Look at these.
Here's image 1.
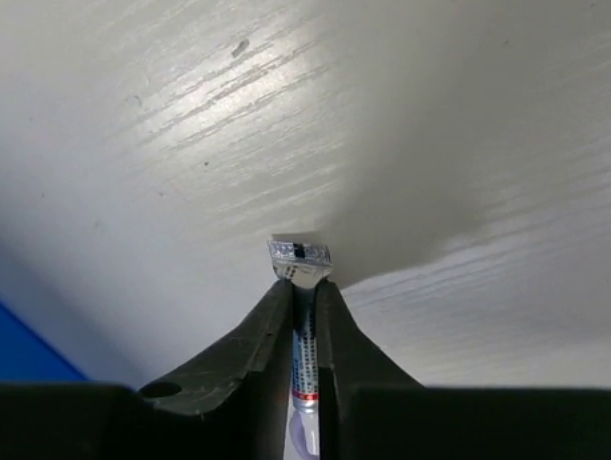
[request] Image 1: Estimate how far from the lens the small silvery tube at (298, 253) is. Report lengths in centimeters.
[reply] approximately 14.7 centimetres
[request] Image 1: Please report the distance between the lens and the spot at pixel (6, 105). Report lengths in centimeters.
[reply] approximately 14.6 centimetres
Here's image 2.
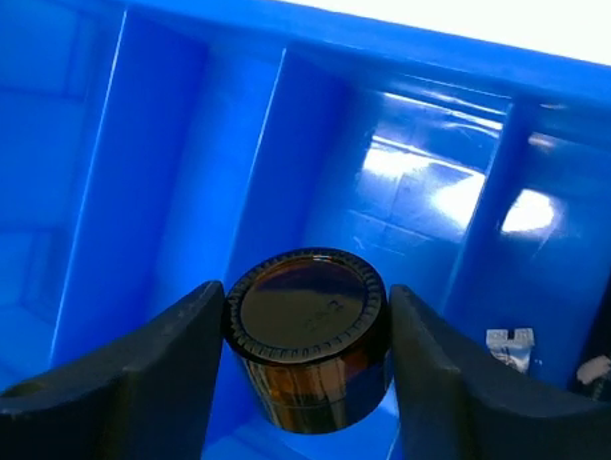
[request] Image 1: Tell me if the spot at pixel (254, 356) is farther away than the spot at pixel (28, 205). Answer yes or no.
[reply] no
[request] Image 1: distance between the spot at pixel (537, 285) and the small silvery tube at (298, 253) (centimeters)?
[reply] approximately 6.5 centimetres
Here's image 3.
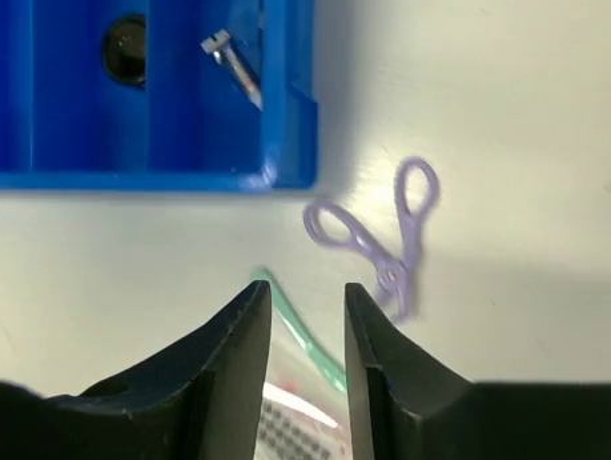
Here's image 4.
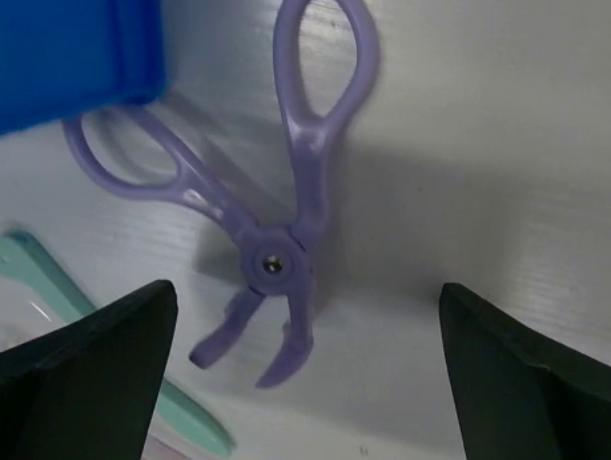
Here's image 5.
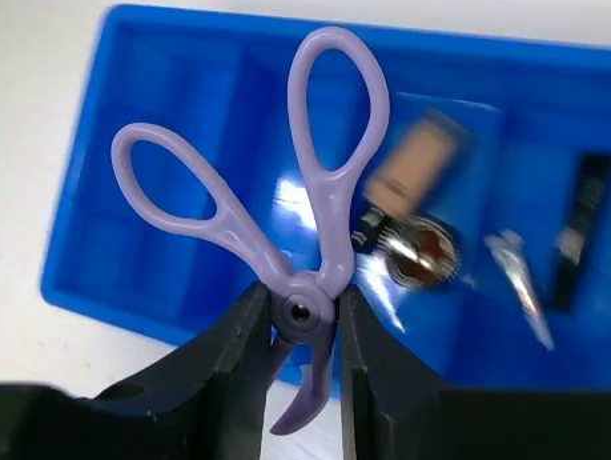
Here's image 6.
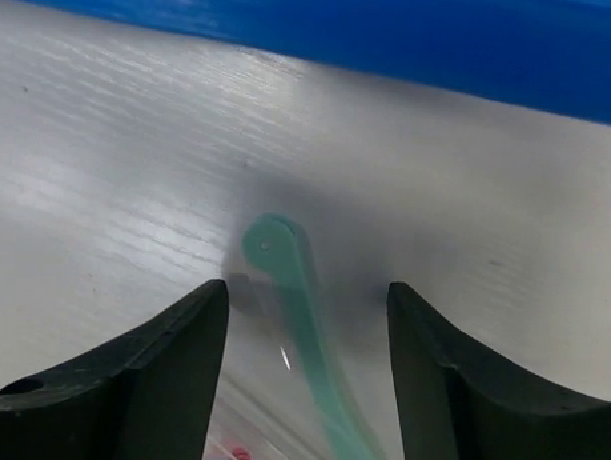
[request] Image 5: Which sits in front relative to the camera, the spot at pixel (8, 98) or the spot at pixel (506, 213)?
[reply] the spot at pixel (506, 213)
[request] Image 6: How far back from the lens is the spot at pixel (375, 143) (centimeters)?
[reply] approximately 13.6 centimetres
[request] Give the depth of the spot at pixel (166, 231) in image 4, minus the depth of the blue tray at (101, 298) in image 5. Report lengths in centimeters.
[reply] -18.8 centimetres
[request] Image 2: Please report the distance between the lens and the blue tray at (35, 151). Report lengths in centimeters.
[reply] approximately 29.8 centimetres
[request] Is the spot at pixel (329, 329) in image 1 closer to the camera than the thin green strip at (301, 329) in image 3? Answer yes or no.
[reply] yes
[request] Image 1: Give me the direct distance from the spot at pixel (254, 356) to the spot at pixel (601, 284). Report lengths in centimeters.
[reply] approximately 9.5 centimetres
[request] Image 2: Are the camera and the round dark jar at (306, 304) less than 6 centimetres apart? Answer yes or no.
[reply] no
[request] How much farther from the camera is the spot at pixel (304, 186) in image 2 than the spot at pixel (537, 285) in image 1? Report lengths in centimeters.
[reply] 9.8 centimetres
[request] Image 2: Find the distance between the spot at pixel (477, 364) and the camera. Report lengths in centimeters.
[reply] approximately 8.7 centimetres
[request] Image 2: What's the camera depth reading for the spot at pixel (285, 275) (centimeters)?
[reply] approximately 15.1 centimetres
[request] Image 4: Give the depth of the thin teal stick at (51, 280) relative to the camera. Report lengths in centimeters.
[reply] approximately 17.1 centimetres
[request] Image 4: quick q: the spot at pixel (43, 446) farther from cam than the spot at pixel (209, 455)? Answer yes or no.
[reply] no
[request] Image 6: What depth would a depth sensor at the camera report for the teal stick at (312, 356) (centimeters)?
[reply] approximately 15.8 centimetres
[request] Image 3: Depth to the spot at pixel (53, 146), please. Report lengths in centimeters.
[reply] approximately 34.2 centimetres
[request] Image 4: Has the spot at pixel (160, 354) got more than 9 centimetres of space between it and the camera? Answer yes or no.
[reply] yes
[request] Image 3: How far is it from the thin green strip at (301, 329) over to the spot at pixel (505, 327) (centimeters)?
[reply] approximately 12.7 centimetres
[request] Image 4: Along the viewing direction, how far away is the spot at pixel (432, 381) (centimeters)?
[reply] approximately 15.9 centimetres
